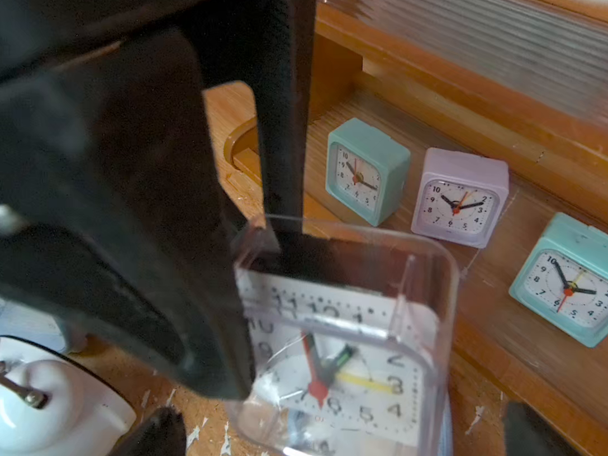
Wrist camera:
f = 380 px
<question>If this photo were printed on thin paper and viewed from the front, which side would the light-blue clock at <581, 282> be on, left or right?</question>
<answer>Right</answer>
<question>Panning a tight window horizontally from the whitish-lilac cube clock at <465, 180> toward the light-blue clock at <581, 282>: is that a pan to the left or right?</question>
<answer>Right</answer>
<question>To close up the packing gap between the gripper and the whitish-lilac cube clock at <465, 180>, which direction should the whitish-lilac cube clock at <465, 180> be pushed, as seen from the camera, left or right?</question>
<answer>Left</answer>
